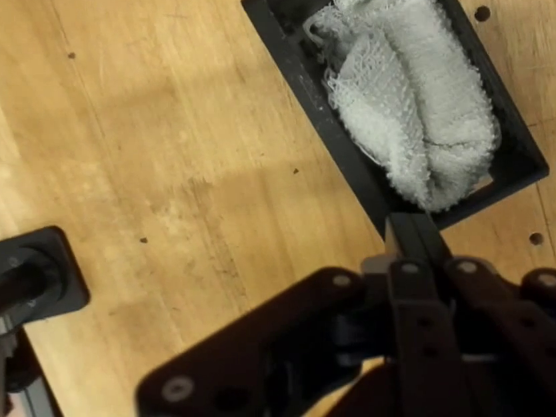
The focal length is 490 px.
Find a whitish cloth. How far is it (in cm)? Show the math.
Pixel: (408, 97)
Edge pixels: (345, 126), (463, 50)
Size in pixels = sqrt((463 - 345)^2 + (126 - 50)^2) = 140 px
True size ≈ 6.4 cm
Depth = focal length * true size / size in pixels = 490 * 6.4 / 140 = 22.4 cm
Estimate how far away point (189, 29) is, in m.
0.36
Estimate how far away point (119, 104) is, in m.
0.38
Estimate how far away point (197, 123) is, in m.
0.38
